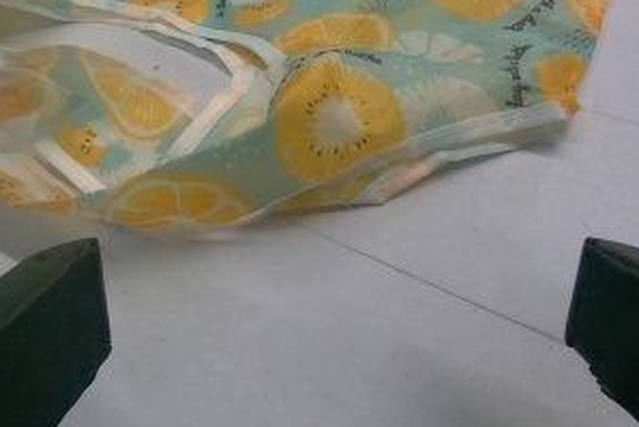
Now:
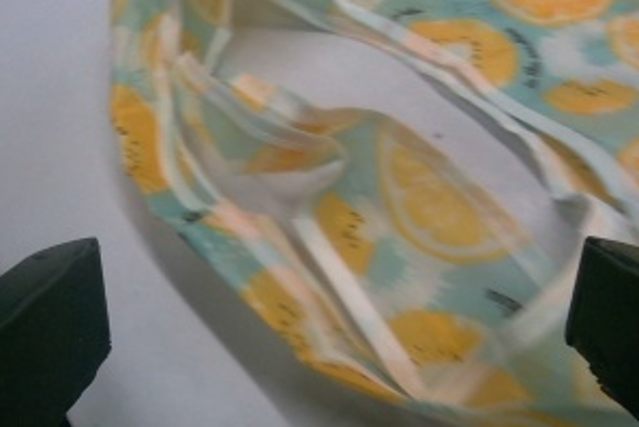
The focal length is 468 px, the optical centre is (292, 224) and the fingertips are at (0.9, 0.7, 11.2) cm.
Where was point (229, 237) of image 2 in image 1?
out of view
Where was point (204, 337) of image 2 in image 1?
out of view
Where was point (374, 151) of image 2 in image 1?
[88, 81]
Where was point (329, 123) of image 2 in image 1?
[34, 64]
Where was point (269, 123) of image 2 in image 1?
out of view
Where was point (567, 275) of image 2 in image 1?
[210, 109]
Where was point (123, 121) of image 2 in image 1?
out of view
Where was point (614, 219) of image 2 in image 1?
[254, 74]
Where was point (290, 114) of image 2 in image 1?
out of view
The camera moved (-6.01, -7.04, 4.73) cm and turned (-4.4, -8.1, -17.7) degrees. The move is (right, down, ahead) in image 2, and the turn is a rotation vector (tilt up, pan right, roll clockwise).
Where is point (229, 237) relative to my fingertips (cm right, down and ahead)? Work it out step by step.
In image 1: out of view, so can't triangulate
Estimated depth ~ 12.5 cm
Right of the camera = (x - centre x) * depth / focal length = (229 - 292) * 12.5 / 468 = -1.7 cm
Down from the camera = (y - centre y) * depth / focal length = (237 - 224) * 12.5 / 468 = 0.3 cm
From the fingertips = (right, down, depth) - fingertips = (-1.7, 0.3, 12.5) - (0.9, 0.7, 11.2) = (-2.6, -0.4, 1.3) cm
Between the fingers? maybe
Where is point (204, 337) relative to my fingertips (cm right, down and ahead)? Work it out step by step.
In image 1: out of view, so can't triangulate
Estimated depth ~ 14.1 cm
Right of the camera = (x - centre x) * depth / focal length = (204 - 292) * 14.1 / 468 = -2.7 cm
Down from the camera = (y - centre y) * depth / focal length = (337 - 224) * 14.1 / 468 = 3.4 cm
From the fingertips = (right, down, depth) - fingertips = (-2.7, 3.4, 14.1) - (0.9, 0.7, 11.2) = (-3.6, 2.7, 2.9) cm
Between the fingers? no
